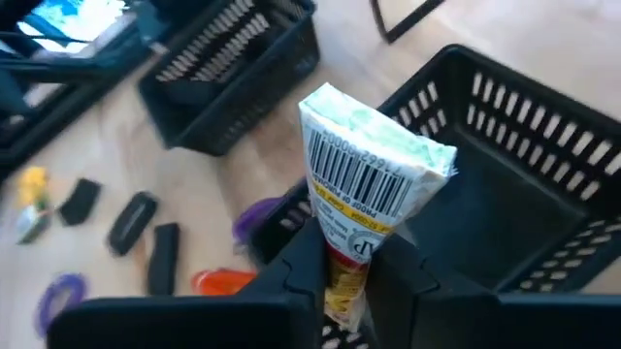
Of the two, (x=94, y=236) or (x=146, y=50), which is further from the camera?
(x=146, y=50)

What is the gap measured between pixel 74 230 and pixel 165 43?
24.7 cm

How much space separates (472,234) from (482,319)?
0.15 metres

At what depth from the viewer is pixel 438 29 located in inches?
9.45

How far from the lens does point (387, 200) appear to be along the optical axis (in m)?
0.07

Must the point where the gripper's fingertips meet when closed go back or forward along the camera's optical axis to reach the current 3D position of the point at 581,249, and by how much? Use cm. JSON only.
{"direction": "forward", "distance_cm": 1.9}

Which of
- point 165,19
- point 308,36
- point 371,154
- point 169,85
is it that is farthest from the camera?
point 165,19

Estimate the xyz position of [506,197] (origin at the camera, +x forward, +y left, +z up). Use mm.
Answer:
(171, -104, -13)

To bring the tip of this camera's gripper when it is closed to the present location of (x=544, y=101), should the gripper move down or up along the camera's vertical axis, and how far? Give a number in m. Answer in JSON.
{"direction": "up", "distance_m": 0.050}

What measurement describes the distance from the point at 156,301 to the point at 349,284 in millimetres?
64

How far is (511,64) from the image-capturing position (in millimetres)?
204

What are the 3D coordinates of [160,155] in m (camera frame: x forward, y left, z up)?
(0.321, 0.160, 0.019)

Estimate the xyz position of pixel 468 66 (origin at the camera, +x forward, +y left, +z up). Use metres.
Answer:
(0.160, -0.078, 0.055)

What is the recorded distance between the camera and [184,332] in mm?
36

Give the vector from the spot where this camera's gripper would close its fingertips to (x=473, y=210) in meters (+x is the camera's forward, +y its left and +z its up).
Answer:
(0.067, -0.078, -0.002)

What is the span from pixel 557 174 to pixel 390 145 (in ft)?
0.45

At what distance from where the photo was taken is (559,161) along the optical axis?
0.15 meters

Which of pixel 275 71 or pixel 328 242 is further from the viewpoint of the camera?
pixel 275 71

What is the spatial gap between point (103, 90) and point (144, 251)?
0.889 feet

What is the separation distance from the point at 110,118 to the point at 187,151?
17.0 centimetres

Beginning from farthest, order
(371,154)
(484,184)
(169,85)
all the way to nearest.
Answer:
(169,85) > (484,184) > (371,154)

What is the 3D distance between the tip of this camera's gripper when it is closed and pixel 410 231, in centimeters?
9.0

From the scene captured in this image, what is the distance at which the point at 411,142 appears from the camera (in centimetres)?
7.1

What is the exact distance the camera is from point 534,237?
158 mm

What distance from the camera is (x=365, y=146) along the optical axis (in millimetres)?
69

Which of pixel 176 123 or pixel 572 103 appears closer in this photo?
pixel 572 103

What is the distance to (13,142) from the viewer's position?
447 millimetres
